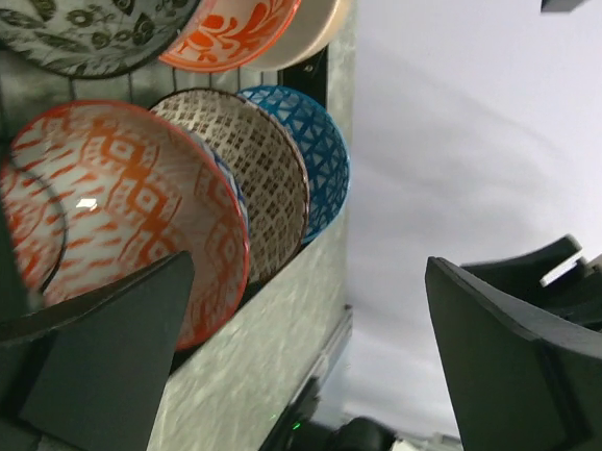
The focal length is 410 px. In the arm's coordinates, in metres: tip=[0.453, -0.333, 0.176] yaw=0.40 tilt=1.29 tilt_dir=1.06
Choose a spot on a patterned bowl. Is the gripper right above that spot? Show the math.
Patterned bowl: pixel (274, 235)
Spot straight below the gripper: (39, 223)
Error right in the image ≈ 0.075 m
Error up in the image ≈ -0.017 m
Image right, in the arm's axes = (cos(yaw), sin(yaw)) = (cos(0.40), sin(0.40)) = (0.921, 0.389)
Image up, in the arm's axes = (-sin(yaw), cos(yaw)) = (-0.389, 0.921)
Move = error right × image right + error up × image up = 0.075 × (0.921, 0.389) + (-0.017) × (-0.389, 0.921) = (0.076, 0.014) m
Goal = tip + move = (0.453, -0.333) + (0.076, 0.014) = (0.529, -0.319) m
Distance to move = √(0.076² + 0.014²) = 0.077 m
Lined up (within 0.02 m)? 0.077 ≥ 0.02, so no
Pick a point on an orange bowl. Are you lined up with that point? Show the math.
Orange bowl: pixel (255, 8)
Spot straight below the gripper: (39, 223)
Error right in the image ≈ 0.096 m
Error up in the image ≈ 0.112 m
Image right, in the arm's axes = (cos(yaw), sin(yaw)) = (cos(0.40), sin(0.40)) = (0.921, 0.389)
Image up, in the arm's axes = (-sin(yaw), cos(yaw)) = (-0.389, 0.921)
Move = error right × image right + error up × image up = 0.096 × (0.921, 0.389) + 0.112 × (-0.389, 0.921) = (0.045, 0.140) m
Goal = tip + move = (0.453, -0.333) + (0.045, 0.140) = (0.498, -0.193) m
Distance to move = √(0.045² + 0.140²) = 0.147 m
Lined up (within 0.02 m)? 0.147 ≥ 0.02, so no
